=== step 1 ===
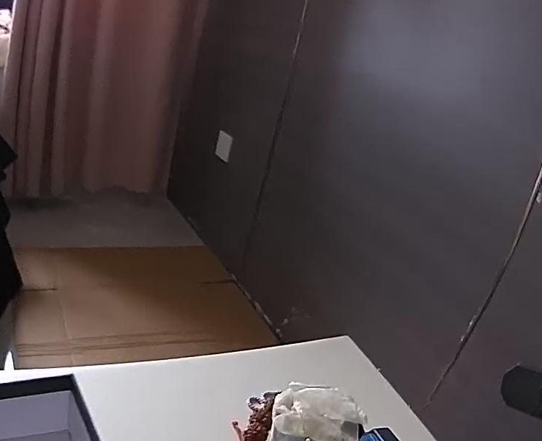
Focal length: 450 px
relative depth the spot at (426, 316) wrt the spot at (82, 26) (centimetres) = -57
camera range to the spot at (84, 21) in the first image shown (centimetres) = 138
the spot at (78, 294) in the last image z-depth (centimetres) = 113
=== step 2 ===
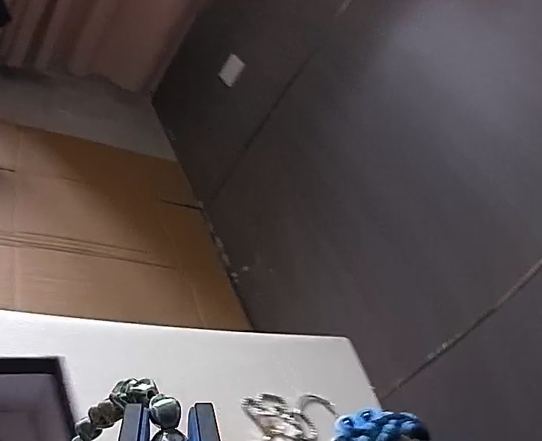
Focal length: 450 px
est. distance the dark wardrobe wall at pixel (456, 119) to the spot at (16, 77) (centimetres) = 133
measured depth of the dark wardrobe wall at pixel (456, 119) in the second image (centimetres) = 78
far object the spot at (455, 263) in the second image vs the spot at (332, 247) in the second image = spot at (332, 247) in the second image
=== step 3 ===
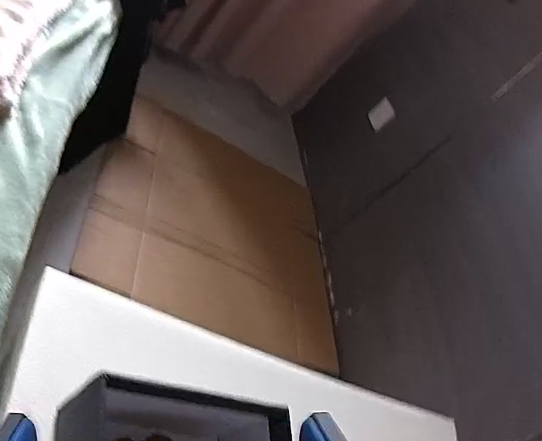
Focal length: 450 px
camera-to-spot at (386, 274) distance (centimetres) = 110
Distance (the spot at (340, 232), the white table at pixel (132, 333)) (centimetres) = 110
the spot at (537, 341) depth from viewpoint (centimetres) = 71
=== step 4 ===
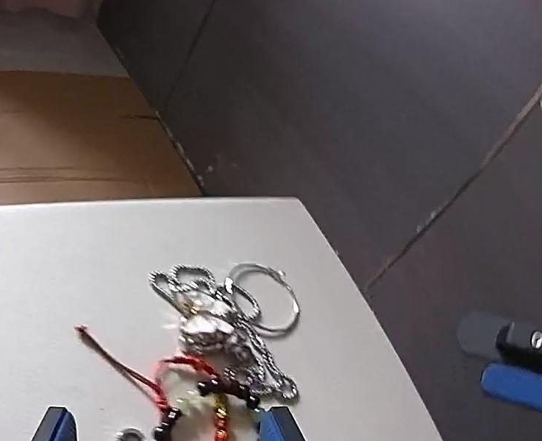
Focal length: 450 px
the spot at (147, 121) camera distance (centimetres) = 120
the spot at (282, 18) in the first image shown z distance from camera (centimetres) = 121
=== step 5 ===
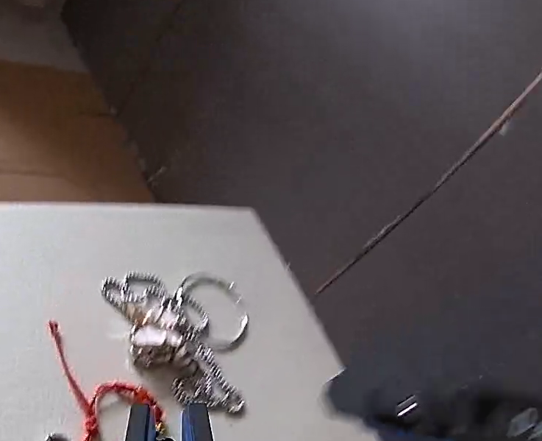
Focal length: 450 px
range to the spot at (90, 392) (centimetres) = 19
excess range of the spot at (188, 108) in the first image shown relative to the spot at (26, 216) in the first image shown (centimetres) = 26
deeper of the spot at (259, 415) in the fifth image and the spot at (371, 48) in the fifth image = spot at (371, 48) in the fifth image
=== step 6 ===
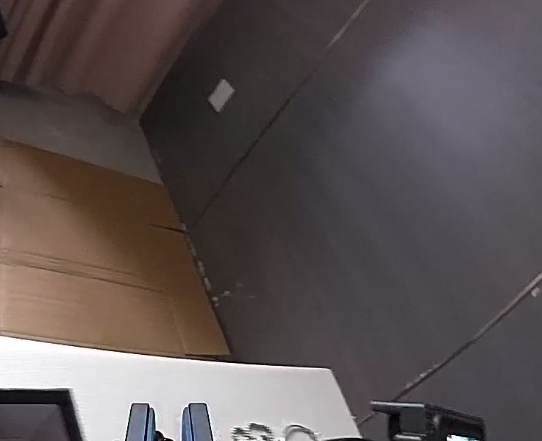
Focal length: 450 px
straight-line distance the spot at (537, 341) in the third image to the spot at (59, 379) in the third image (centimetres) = 80
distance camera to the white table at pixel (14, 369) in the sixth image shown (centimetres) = 23
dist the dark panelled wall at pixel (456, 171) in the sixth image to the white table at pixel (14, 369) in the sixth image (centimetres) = 77
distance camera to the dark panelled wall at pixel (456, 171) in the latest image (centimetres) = 79
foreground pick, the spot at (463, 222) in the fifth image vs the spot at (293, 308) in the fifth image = spot at (293, 308) in the fifth image
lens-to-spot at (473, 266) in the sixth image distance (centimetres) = 72
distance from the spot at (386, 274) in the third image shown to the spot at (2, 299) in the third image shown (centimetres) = 99
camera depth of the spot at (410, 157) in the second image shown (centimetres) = 84
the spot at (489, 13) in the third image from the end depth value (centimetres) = 56
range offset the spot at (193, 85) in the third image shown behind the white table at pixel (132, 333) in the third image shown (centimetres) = 124
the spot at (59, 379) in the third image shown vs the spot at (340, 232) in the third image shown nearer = spot at (59, 379) in the third image shown
